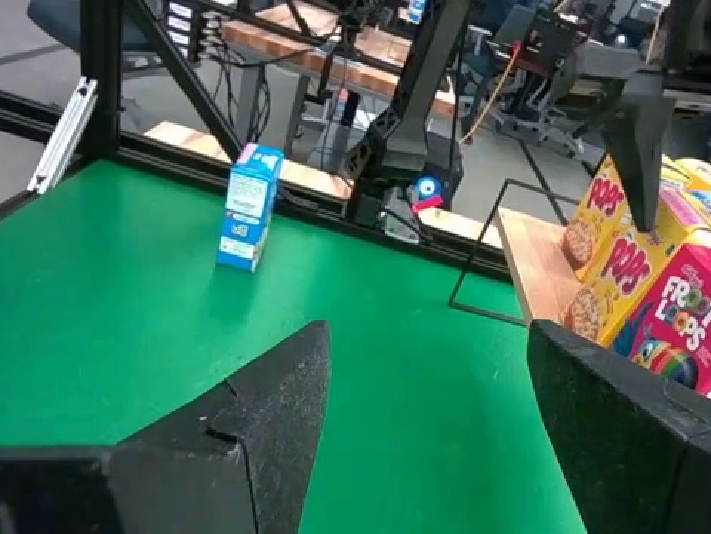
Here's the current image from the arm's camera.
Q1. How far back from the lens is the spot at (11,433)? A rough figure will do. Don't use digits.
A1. Thirty-four centimetres.

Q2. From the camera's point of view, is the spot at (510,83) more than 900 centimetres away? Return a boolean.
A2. False

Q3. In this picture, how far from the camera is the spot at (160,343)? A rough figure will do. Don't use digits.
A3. Forty-four centimetres.

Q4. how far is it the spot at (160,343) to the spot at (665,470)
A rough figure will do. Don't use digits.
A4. Forty-four centimetres.

